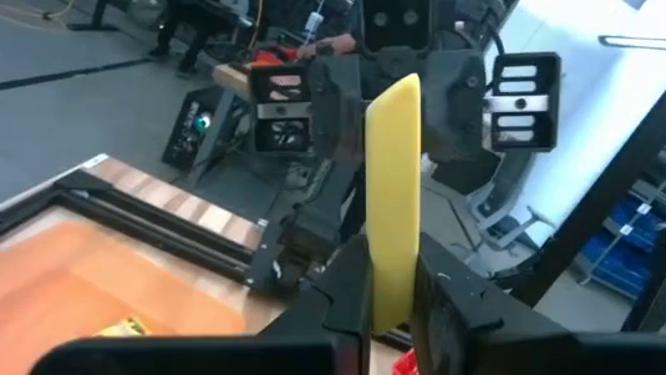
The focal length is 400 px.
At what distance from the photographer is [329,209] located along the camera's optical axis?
618 mm

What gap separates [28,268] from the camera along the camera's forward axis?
47.1cm

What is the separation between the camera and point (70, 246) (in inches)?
20.21

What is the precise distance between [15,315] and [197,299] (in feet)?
0.626

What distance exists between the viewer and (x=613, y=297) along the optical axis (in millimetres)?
4077

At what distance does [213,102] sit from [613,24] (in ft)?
12.926

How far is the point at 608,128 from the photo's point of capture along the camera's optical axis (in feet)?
12.500

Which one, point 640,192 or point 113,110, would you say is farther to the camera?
point 640,192

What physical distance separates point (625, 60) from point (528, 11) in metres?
1.082

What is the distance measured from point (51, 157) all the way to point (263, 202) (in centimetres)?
110.3

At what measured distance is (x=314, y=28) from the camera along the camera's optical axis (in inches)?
140.29

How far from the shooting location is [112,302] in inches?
20.20

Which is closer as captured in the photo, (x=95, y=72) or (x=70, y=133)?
(x=70, y=133)

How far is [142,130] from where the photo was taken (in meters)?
2.836

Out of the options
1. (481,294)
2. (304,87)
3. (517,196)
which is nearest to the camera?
(481,294)

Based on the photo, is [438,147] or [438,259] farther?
[438,147]

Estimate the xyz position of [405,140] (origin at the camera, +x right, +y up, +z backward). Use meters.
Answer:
(0.016, 0.011, -0.089)

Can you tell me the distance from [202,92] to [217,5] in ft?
6.368

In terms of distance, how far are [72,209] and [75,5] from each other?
4899 millimetres

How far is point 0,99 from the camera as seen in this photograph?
93.70 inches

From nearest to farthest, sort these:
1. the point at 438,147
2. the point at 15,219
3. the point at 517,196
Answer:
the point at 438,147 < the point at 15,219 < the point at 517,196

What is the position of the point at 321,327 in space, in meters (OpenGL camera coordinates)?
(-0.002, -0.021, -0.060)

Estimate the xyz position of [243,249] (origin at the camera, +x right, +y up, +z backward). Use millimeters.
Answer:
(-153, -107, -703)
